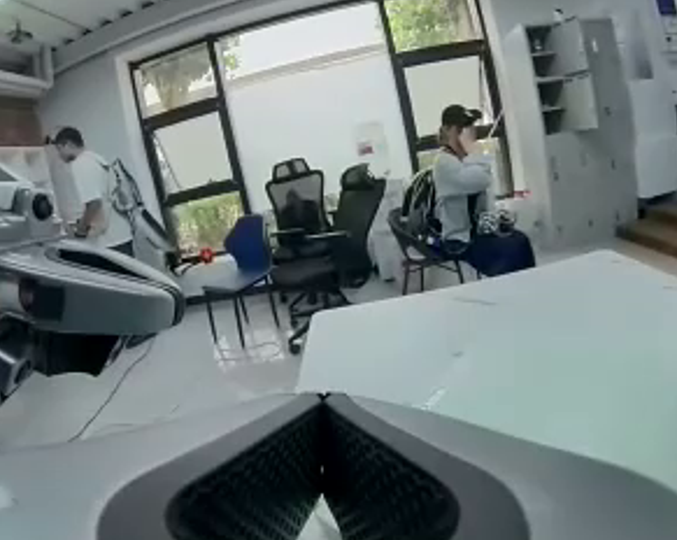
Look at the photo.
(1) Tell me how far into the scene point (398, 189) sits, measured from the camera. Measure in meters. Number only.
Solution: 2.7
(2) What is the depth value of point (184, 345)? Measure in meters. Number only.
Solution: 2.5
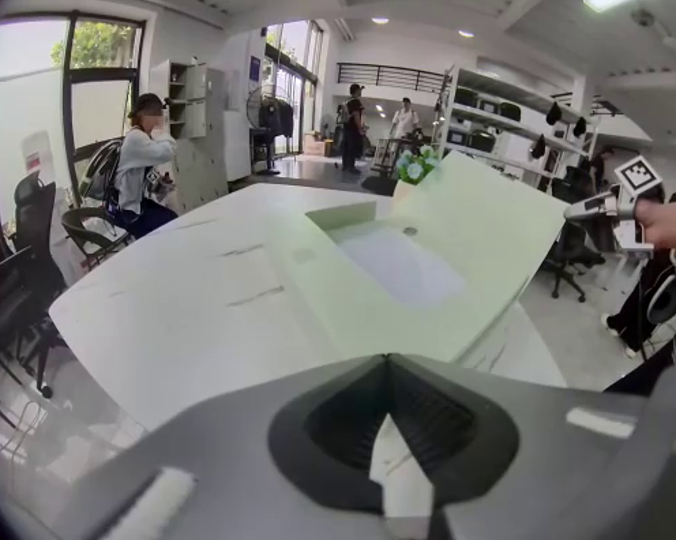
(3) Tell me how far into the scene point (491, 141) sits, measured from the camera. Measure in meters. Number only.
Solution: 1.6
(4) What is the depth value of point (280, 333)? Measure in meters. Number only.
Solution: 0.2
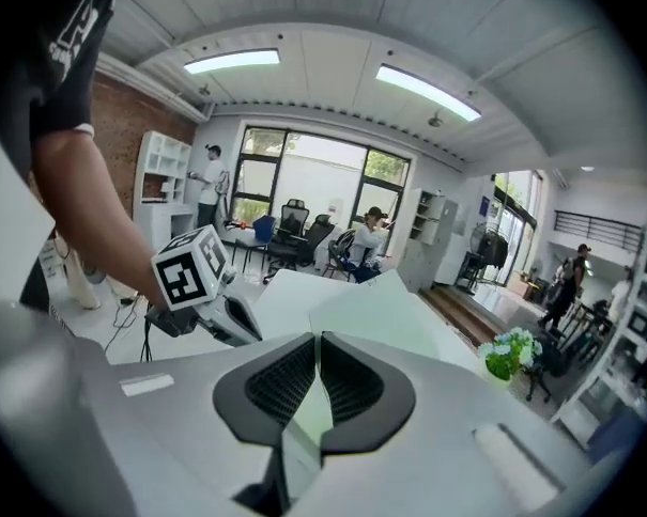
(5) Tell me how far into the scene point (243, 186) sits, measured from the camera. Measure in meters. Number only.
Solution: 3.1
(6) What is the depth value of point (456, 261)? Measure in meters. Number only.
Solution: 2.7
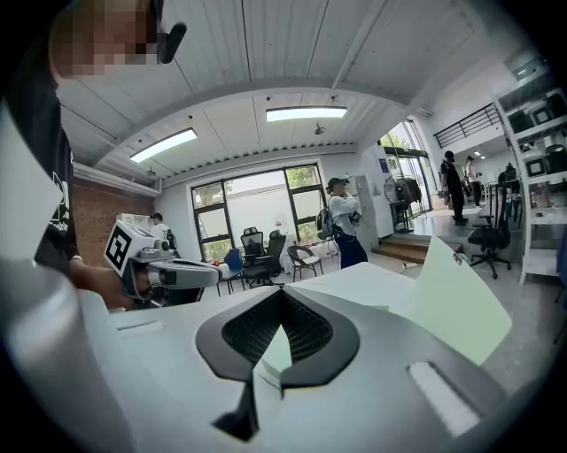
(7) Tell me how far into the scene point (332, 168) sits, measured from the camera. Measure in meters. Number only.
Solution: 3.3
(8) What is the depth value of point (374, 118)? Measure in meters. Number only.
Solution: 2.1
